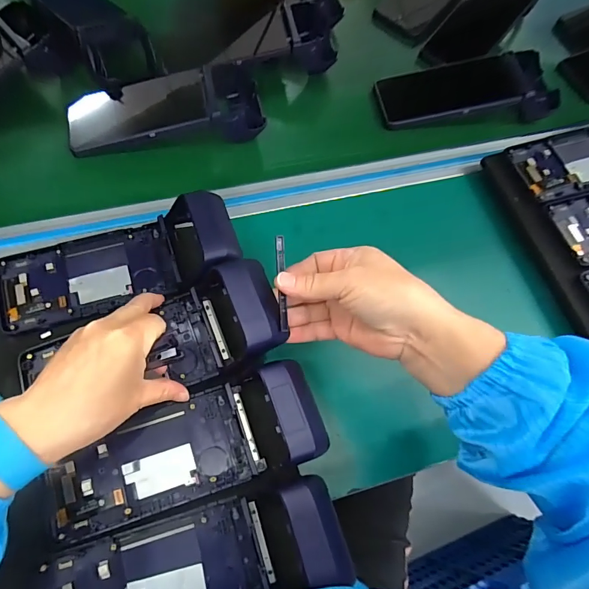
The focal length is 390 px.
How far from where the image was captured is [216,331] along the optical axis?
0.341 meters

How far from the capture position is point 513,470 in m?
0.244

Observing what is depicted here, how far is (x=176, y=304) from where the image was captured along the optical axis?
34.0 centimetres

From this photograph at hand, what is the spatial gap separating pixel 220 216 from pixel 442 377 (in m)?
0.232

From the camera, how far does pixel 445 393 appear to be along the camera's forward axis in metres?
0.269

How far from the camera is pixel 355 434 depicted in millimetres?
393

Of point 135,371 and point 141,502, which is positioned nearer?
point 135,371

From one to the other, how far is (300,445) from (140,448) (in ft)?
0.437

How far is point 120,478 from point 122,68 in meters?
0.484

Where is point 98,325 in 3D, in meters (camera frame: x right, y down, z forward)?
(-0.138, 0.022, 0.253)

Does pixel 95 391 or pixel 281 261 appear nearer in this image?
pixel 95 391

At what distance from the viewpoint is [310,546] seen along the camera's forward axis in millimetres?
253

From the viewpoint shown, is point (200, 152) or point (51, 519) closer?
point (51, 519)

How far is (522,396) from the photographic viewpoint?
23.9cm

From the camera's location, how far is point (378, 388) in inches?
15.65

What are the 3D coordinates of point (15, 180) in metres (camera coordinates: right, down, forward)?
(-0.324, -0.131, 0.420)

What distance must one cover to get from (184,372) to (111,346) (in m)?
0.087

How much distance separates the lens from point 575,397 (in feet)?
0.775

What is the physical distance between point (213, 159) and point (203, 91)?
7.1 centimetres

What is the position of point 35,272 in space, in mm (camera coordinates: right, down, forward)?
(-248, -20, 341)

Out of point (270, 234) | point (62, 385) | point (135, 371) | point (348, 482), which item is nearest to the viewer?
point (62, 385)

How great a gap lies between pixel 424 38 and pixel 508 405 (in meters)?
0.583

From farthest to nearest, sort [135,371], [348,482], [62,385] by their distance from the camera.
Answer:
[348,482] > [135,371] > [62,385]
